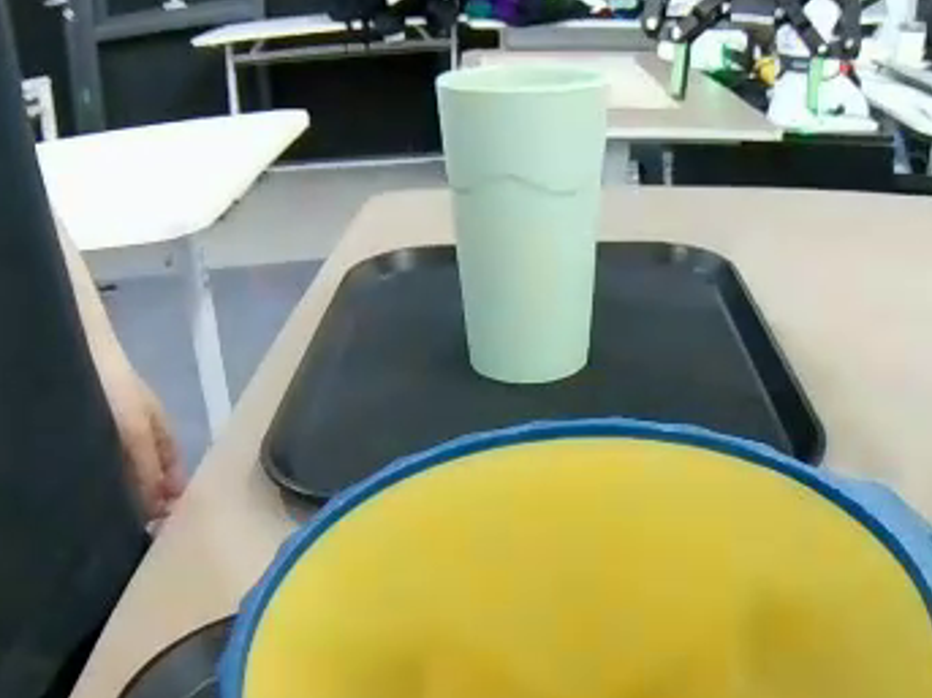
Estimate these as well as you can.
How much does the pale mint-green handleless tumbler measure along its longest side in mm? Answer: 172
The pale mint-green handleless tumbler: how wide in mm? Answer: 72
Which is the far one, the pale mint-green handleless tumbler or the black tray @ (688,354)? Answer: black tray
